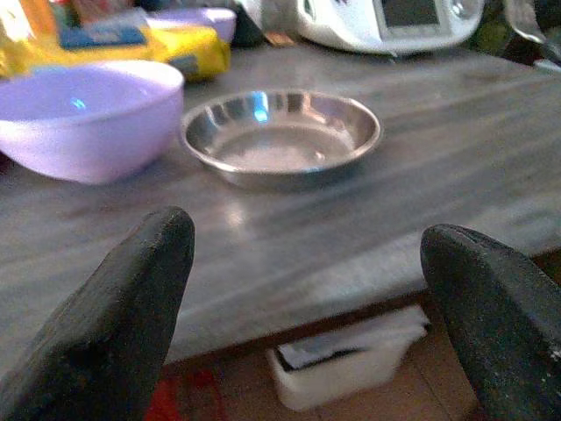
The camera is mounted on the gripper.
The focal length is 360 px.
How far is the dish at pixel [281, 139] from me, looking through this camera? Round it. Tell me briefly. Close to 31 cm.
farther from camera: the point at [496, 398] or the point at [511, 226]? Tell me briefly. It would be the point at [511, 226].
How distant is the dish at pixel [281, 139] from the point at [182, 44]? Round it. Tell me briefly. The distance is about 21 cm.
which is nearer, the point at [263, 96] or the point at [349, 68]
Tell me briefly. That's the point at [263, 96].
